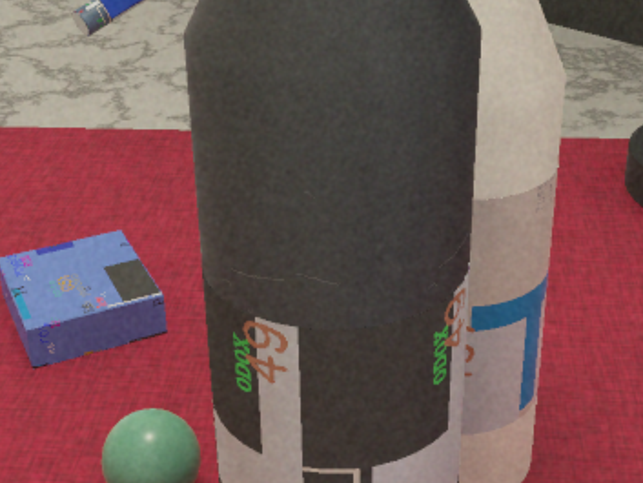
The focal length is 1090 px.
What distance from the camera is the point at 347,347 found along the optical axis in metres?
0.324

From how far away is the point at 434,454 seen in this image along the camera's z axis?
0.361 metres

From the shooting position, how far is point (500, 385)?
1.469 feet

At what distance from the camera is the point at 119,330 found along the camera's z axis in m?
0.580

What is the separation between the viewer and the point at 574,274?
642 millimetres

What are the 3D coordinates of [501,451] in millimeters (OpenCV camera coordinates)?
(76, 89, 467)

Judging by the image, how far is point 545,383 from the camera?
0.551m

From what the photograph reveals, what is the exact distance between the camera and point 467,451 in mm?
461

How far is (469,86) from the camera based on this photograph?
0.308 meters

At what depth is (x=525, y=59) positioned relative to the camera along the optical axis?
387mm
